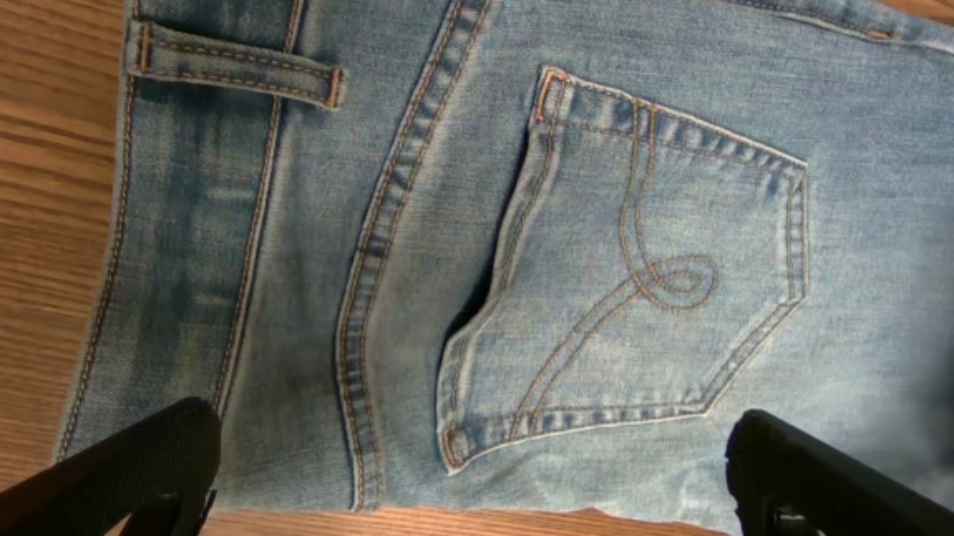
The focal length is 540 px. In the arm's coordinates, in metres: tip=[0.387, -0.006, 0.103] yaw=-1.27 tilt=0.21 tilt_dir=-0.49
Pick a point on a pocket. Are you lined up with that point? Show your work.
Pocket: at (651, 276)
Spot straight below the gripper: (436, 263)
Gap right in the image ≈ 0.083 m
Gap up in the image ≈ -0.014 m
Image right, in the arm's axes = (cos(yaw), sin(yaw)) = (cos(-1.27), sin(-1.27)) = (0.296, -0.955)
Image up, in the arm's axes = (-sin(yaw), cos(yaw)) = (0.955, 0.296)
Move = gap right × image right + gap up × image up = 0.083 × (0.296, -0.955) + (-0.014) × (0.955, 0.296) = (0.011, -0.083) m
Goal = tip + move = (0.387, -0.006) + (0.011, -0.083) = (0.398, -0.089) m
Length of the move = √(0.011² + (-0.083)²) = 0.084 m
Lined up (within 0.02 m)? 0.084 ≥ 0.02, so no
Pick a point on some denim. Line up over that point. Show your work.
Denim: at (559, 193)
Spot straight below the gripper: (436, 263)
Gap right in the image ≈ 0.040 m
Gap up in the image ≈ 0.022 m
Image right, in the arm's axes = (cos(yaw), sin(yaw)) = (cos(-1.27), sin(-1.27)) = (0.296, -0.955)
Image up, in the arm's axes = (-sin(yaw), cos(yaw)) = (0.955, 0.296)
Move = gap right × image right + gap up × image up = 0.040 × (0.296, -0.955) + 0.022 × (0.955, 0.296) = (0.033, -0.032) m
Goal = tip + move = (0.387, -0.006) + (0.033, -0.032) = (0.420, -0.038) m
Length of the move = √(0.033² + (-0.032)²) = 0.046 m
Lined up before the move (within 0.02 m)? 0.046 ≥ 0.02, so no
